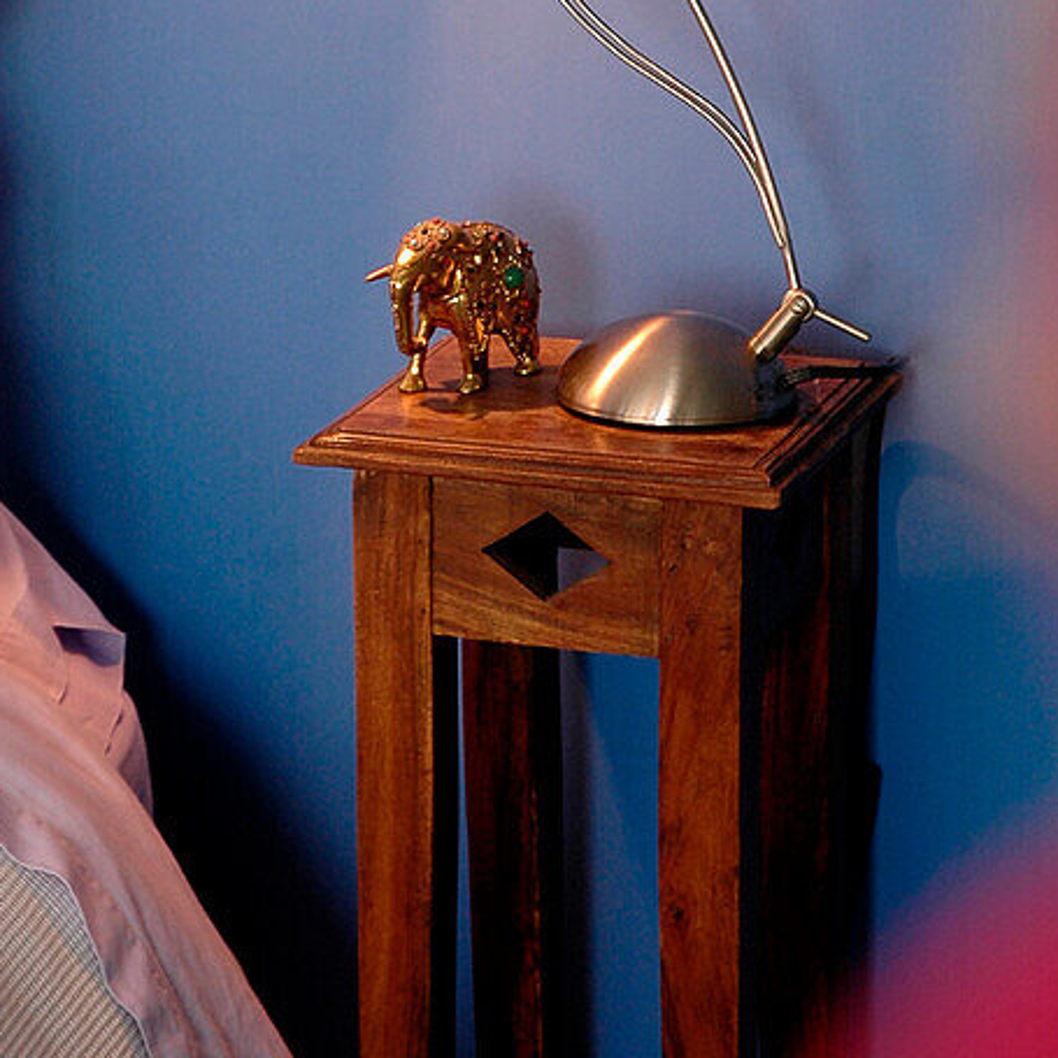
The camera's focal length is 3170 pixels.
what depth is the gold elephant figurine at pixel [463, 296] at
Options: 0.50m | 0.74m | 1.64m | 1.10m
1.64m
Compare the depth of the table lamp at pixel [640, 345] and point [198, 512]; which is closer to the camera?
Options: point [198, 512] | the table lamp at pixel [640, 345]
the table lamp at pixel [640, 345]
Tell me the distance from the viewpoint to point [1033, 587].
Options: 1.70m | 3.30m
1.70m
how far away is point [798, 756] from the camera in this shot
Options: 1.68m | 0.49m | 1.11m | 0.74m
1.68m
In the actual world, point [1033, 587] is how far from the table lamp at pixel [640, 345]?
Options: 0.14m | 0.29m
0.29m
